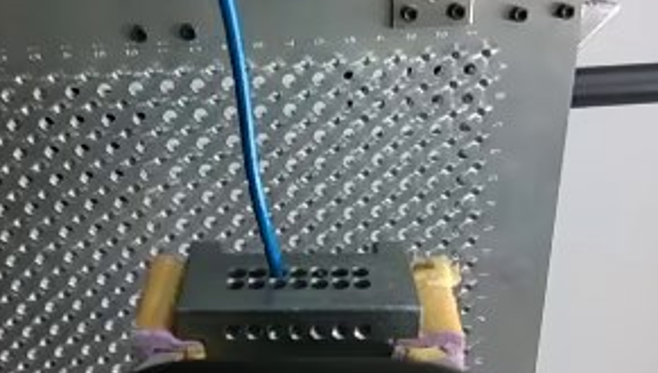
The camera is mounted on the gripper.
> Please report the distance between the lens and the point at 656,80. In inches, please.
19.6 in
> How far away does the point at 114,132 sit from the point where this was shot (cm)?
44.6 cm
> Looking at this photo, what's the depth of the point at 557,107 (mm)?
480 mm
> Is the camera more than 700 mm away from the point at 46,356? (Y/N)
N
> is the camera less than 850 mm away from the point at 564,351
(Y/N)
Y
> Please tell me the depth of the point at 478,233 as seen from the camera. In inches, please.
20.0 in
